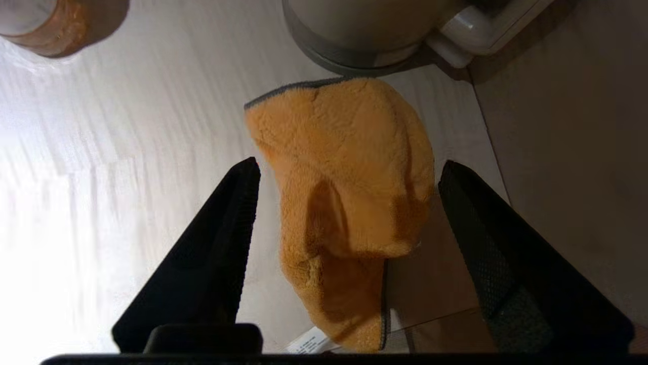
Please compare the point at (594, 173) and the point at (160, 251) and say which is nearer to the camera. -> The point at (594, 173) sits closer.
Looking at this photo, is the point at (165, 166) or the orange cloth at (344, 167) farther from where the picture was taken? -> The point at (165, 166) is further.
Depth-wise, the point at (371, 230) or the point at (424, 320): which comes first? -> The point at (371, 230) is closer to the camera.
